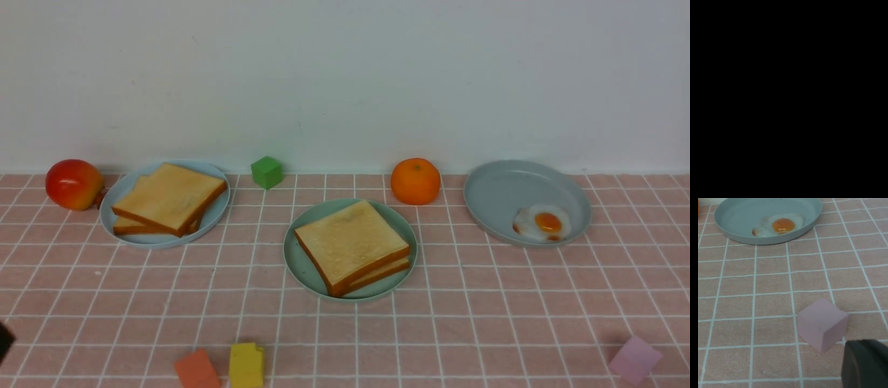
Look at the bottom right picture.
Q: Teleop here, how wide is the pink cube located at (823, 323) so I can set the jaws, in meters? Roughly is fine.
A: 0.05
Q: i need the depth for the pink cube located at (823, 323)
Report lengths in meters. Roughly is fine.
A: 0.25
